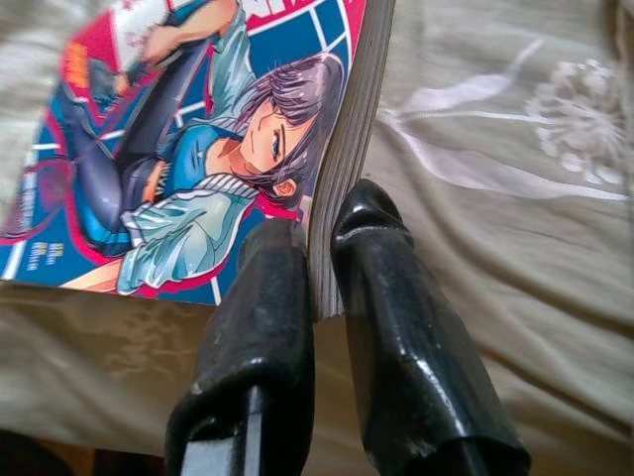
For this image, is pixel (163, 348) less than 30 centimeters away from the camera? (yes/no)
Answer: Yes
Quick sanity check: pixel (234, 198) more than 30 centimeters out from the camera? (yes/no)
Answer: No
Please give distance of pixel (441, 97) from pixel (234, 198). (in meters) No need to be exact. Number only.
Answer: 0.11
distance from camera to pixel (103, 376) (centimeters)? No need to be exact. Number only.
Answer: 19
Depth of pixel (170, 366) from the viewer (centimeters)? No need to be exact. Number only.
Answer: 19
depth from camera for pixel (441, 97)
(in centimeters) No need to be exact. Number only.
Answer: 19
